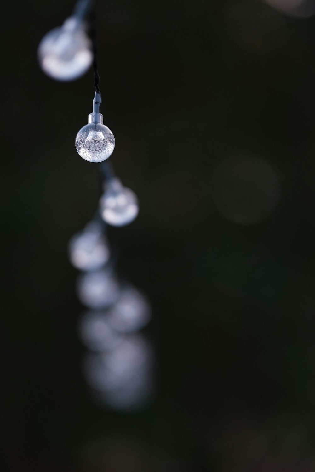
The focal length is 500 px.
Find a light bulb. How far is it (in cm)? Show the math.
Position in the image: (95, 136)
Opposite edges: (94, 161), (97, 90)
Span in pixels = sqrt((97 - 94)^2 + (161 - 90)^2) = 71 px
Physical span: about 3.6 cm
Depth = focal length * physical span / span in pixels = 500 * 3.6 / 71 = 25.4 cm
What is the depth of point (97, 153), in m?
0.252
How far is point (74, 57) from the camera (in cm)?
27.8
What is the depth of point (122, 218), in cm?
33.2
